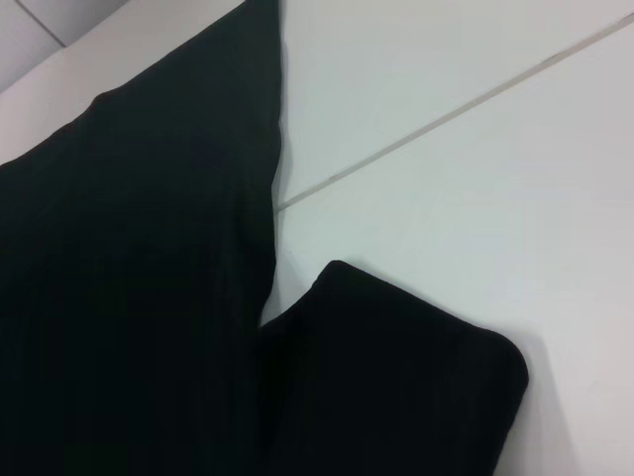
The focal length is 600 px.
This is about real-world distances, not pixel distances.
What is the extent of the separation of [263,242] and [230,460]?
12.8 centimetres

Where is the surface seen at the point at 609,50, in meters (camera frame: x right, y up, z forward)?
(0.142, 0.094, 0.301)

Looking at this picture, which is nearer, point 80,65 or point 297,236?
point 297,236

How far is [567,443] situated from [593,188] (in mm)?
110

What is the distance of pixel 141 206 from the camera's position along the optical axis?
473mm

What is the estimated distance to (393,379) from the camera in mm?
258

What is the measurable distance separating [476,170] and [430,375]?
11.1cm

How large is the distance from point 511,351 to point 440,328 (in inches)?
1.34

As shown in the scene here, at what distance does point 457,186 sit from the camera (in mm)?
304

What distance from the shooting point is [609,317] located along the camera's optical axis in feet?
0.738

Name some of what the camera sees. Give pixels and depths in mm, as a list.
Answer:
- table [476, 150]: 311 mm
- folded sleeve [396, 388]: 255 mm

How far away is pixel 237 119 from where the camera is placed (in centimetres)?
46.3

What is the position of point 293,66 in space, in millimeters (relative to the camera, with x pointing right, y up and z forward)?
(-23, 136, 473)

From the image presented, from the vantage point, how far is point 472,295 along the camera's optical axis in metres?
0.262

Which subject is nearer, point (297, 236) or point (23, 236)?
point (297, 236)

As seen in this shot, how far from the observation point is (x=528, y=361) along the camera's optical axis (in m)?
0.236

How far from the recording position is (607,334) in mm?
222

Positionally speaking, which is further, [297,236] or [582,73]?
[297,236]
